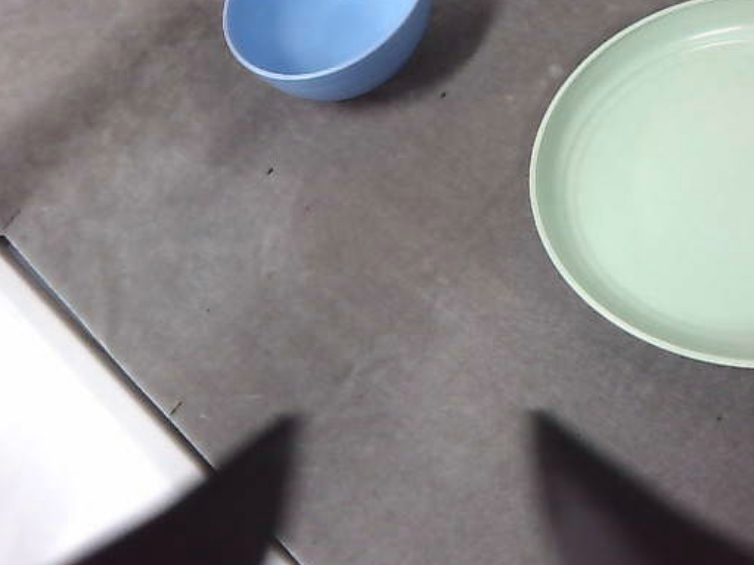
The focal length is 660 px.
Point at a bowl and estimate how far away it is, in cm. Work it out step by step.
Position in the image: (329, 6)
Edges: (223, 11), (430, 11)
Apparent size = 430 - 223 = 207 px
Actual size ≈ 13.3 cm
Distance from the camera = focal length × actual size / apparent size = 660 × 13.3 / 207 = 42.4 cm
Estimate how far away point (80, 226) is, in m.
0.47
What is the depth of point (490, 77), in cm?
40.6
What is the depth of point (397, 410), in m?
0.34
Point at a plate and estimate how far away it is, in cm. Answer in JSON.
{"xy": [716, 173], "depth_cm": 33.7}
